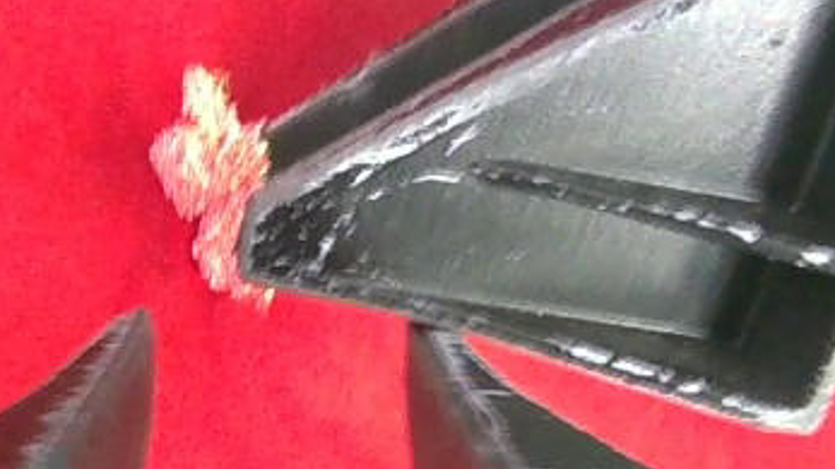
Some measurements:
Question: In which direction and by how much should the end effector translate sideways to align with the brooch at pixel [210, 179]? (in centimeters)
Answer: Maybe 1 centimeter left.

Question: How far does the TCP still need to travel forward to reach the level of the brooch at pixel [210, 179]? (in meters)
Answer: About 0.03 meters.

